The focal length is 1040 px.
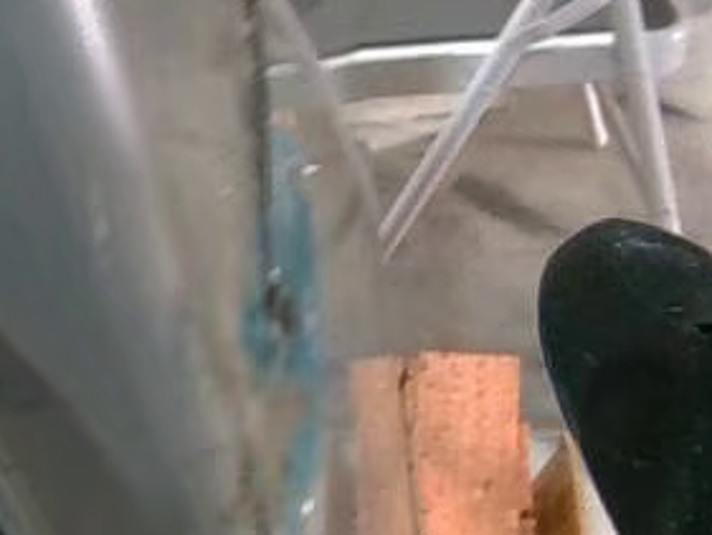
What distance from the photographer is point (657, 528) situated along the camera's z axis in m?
0.09

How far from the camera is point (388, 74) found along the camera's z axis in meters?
0.87

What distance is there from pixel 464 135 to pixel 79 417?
807 mm

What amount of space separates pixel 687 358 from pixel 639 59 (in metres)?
0.81

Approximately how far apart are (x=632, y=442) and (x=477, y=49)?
31.18 inches

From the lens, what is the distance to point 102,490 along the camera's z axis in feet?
0.36

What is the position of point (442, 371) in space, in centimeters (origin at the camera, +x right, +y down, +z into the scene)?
(6.8, 8.6, 89.4)

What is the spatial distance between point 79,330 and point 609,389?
4.8 cm

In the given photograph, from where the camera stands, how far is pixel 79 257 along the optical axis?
3.56 inches

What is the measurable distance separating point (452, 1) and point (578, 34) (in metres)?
0.11

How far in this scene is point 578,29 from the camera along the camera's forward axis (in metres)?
0.86

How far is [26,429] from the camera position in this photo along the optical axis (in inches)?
4.11

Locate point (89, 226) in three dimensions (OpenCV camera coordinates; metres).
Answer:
(-0.023, -0.004, 0.089)

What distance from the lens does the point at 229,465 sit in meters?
0.11

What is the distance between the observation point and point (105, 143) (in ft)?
0.28

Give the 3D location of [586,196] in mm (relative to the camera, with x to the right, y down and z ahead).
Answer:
(275, -88, 1329)

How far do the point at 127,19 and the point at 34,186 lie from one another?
0.02 meters

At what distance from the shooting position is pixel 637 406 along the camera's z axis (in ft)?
0.30
